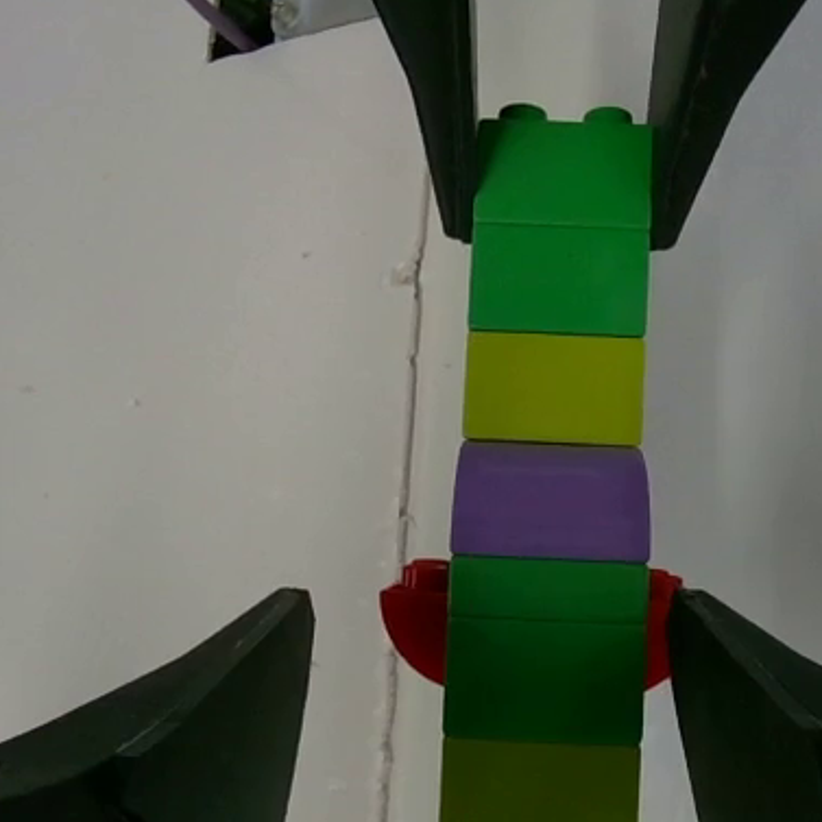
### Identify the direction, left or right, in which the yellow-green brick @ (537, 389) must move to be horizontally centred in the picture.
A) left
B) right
A

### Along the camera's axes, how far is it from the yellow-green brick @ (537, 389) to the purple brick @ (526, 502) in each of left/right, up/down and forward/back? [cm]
0.2 centimetres left, 2.0 centimetres down and 1.1 centimetres back

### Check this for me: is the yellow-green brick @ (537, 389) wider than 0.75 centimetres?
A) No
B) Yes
B

